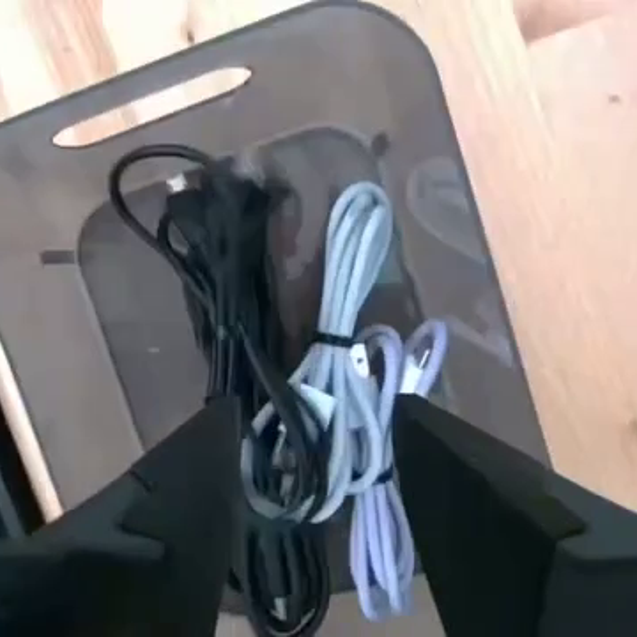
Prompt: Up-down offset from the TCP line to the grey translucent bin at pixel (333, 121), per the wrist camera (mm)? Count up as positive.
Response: 51

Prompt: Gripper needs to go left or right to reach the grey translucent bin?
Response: right

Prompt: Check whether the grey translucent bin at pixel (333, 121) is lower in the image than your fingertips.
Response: no

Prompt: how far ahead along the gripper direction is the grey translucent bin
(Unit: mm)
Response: 118

